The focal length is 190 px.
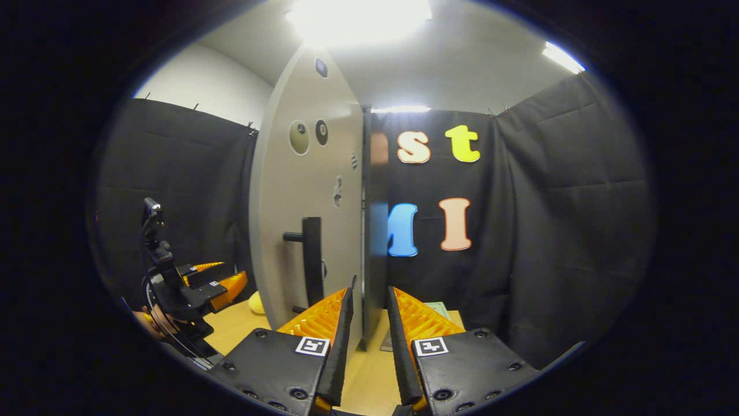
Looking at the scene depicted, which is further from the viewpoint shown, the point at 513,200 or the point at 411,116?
the point at 411,116

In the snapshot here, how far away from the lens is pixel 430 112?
100.9 cm

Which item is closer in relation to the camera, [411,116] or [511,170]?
[511,170]

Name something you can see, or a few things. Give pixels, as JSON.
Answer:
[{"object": "black handle", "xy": [312, 260]}]

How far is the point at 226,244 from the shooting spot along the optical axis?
893mm

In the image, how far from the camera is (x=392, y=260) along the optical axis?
941 millimetres

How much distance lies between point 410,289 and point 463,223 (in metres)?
0.497

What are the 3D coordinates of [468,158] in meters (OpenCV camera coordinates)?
(0.564, -0.351, 0.908)

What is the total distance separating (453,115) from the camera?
96.3 cm

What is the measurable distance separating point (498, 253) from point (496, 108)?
43.54 inches

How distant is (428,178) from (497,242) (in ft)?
1.787

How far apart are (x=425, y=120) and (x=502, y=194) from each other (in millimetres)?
693

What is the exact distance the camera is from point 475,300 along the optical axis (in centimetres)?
80.7

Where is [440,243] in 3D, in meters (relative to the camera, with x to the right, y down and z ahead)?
(0.366, 0.185, 0.901)

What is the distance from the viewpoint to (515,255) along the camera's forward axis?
2.143ft

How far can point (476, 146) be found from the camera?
90.1cm

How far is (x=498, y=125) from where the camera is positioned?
0.833 m
